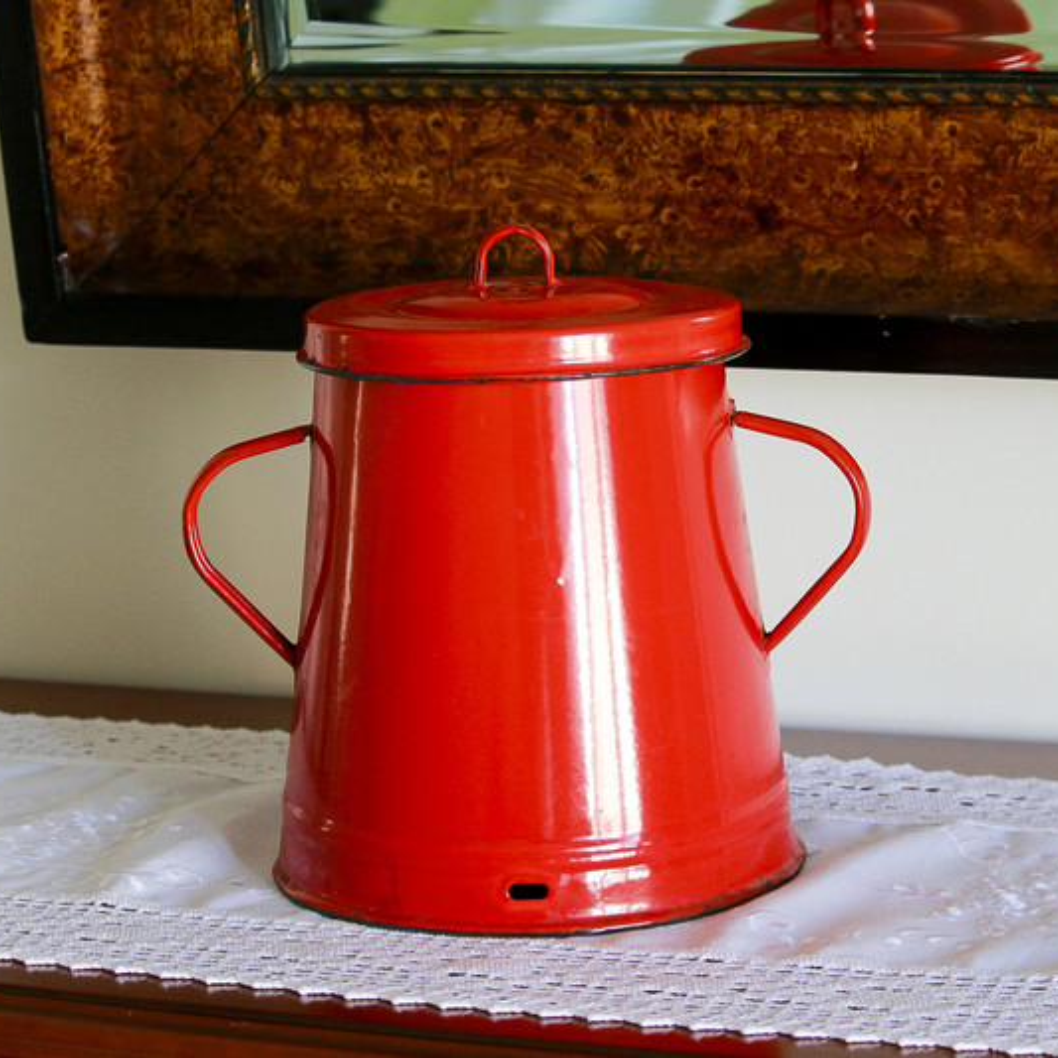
How far is the bucket lid from where the picture was taken in m? Return JSON.

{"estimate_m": 1.22}

How far is the red enamel bucket from where the picture was taken in m? Return JSON.

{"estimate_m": 1.23}

How far is the bucket side handle at [856, 521] from where the picture was taken in m? Return JSON.

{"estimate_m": 1.30}

longest dimension the bucket lid
Report lengths in m. Return JSON.

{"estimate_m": 0.20}

Do you know how wide the bucket side handle at [856, 521] is in m? Return JSON.

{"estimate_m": 0.08}

